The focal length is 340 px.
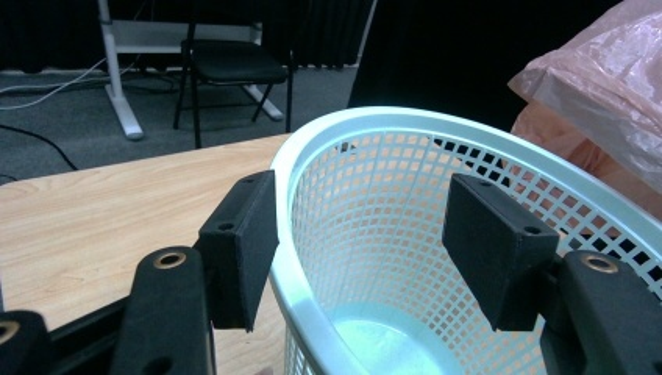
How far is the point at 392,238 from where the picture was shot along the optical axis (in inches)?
11.95

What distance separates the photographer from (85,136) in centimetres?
148.5

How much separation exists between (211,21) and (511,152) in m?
1.923

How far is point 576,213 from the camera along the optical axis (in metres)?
0.243

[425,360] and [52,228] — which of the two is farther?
[52,228]

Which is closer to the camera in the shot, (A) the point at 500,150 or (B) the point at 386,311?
(A) the point at 500,150

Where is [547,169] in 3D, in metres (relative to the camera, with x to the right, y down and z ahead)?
(0.161, -0.014, 0.252)

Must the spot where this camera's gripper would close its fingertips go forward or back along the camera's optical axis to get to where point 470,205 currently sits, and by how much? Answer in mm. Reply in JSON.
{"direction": "back", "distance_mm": 19}

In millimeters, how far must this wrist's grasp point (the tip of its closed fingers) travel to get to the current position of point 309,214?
134

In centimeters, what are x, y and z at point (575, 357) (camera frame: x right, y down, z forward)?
(4.6, 3.2, 6.3)

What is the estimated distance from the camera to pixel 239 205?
8.3 cm

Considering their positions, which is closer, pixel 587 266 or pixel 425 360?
pixel 587 266

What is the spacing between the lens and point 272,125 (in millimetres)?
1853

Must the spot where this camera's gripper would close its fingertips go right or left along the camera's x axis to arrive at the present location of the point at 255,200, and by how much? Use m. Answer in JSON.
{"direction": "left", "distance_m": 0.029}

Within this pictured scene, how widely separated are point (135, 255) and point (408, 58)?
141.1cm

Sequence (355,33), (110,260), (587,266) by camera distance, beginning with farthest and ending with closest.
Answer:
(355,33) → (110,260) → (587,266)

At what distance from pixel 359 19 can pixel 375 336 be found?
270.7 cm

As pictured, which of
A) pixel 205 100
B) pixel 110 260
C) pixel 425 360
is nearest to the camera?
pixel 425 360

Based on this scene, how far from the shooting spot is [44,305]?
34.1 cm

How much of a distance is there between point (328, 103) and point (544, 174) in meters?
2.056

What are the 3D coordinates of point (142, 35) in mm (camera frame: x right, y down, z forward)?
(-908, -738, 1624)

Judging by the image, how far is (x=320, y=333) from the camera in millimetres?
94

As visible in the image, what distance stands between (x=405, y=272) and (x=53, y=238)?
40.9cm

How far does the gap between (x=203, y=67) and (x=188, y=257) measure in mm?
1356

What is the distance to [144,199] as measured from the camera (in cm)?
47.9

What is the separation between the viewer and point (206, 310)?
55 millimetres

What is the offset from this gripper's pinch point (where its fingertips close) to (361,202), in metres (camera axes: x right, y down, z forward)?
(0.015, 0.004, 0.167)
